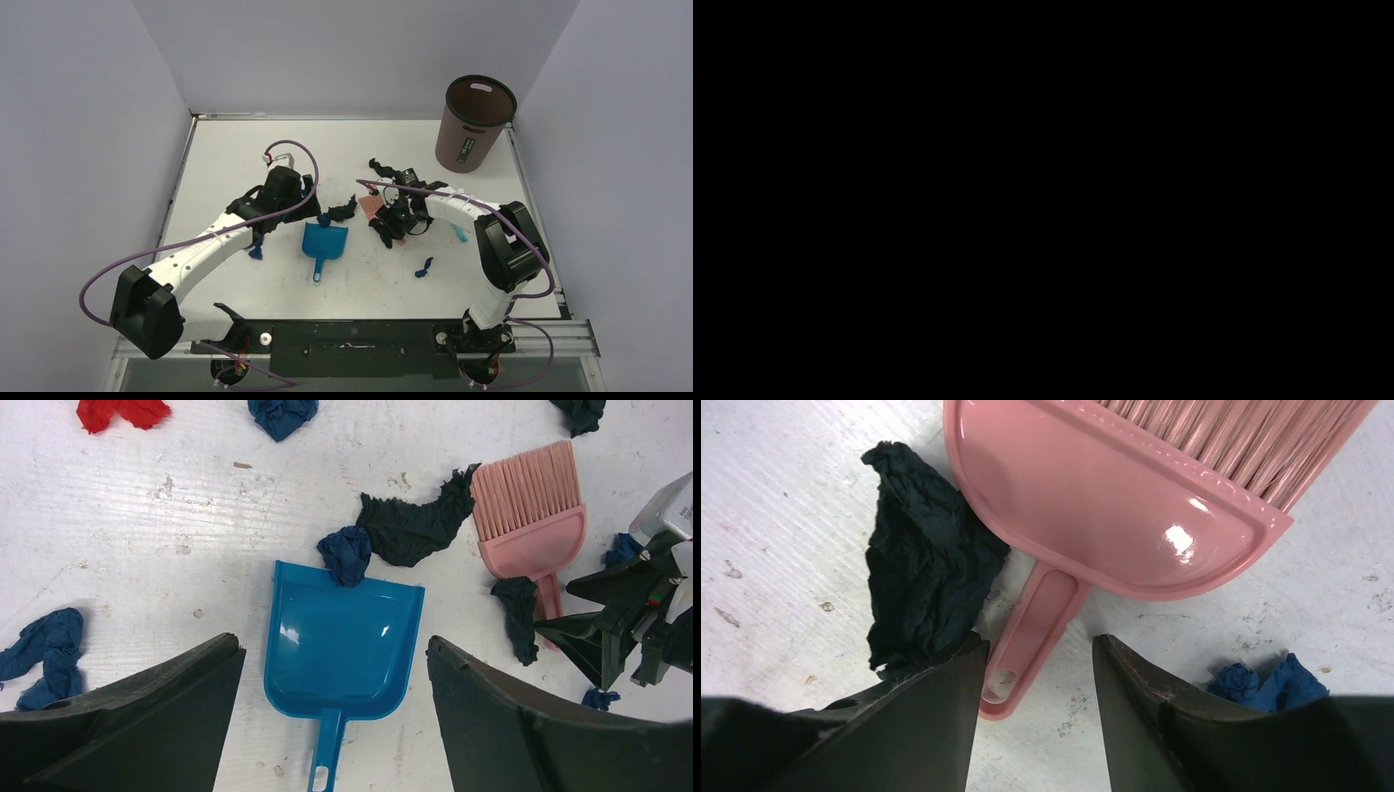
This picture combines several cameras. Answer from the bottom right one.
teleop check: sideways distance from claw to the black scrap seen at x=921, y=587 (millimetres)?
left: 40 mm
